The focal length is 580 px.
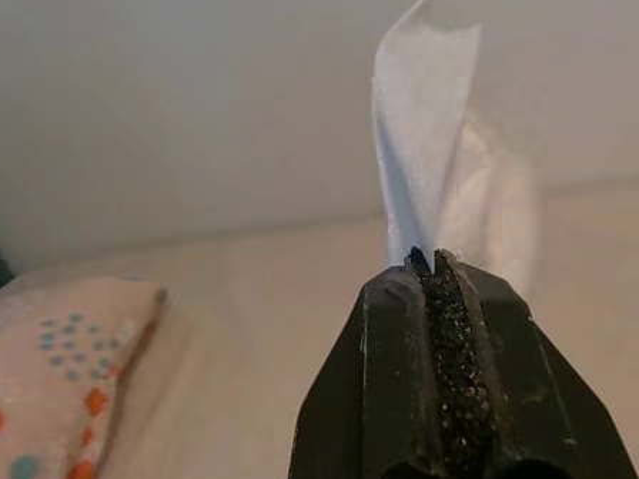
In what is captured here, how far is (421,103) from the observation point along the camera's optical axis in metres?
0.120

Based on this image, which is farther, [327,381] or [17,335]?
[17,335]

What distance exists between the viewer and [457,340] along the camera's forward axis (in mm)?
72

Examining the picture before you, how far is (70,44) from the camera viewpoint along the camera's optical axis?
3.111 feet

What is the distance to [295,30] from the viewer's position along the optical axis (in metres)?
0.901

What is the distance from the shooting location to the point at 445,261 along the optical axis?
0.092 metres

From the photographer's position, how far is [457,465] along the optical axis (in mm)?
60

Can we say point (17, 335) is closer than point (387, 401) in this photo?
No

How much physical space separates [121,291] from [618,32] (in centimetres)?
81.7

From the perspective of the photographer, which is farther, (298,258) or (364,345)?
(298,258)

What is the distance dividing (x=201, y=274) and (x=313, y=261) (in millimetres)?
188

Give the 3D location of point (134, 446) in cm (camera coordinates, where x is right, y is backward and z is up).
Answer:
(-20.8, -68.1, -23.5)

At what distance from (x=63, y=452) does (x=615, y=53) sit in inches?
35.66

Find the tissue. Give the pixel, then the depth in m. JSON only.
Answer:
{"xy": [425, 150], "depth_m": 0.114}

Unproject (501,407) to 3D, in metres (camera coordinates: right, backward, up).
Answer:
(0.020, -0.062, -0.018)

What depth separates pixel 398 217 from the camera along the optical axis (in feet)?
0.372

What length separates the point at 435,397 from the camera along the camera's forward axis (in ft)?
0.214

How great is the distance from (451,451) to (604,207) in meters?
0.942
